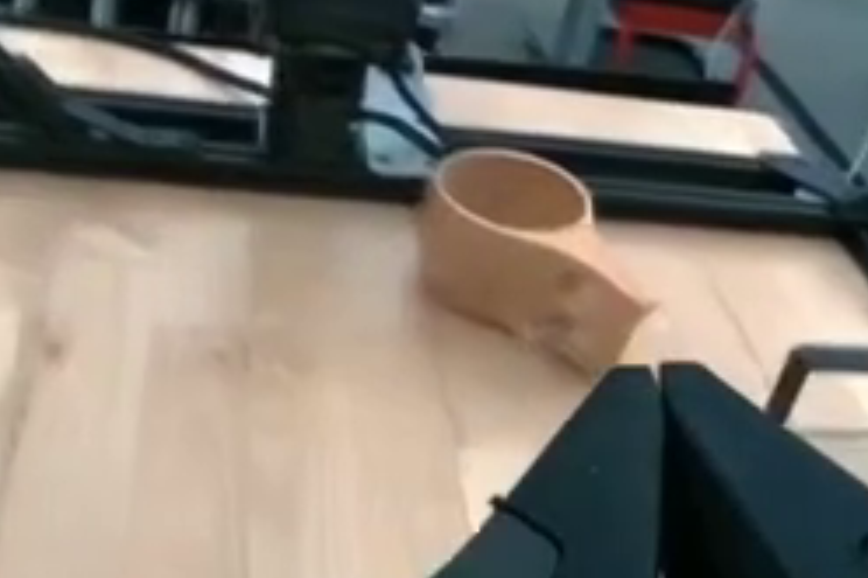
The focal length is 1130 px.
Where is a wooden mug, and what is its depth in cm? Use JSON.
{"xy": [516, 267], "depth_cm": 58.1}
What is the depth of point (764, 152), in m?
0.838
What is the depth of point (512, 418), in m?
0.552
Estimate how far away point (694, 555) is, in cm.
8.5
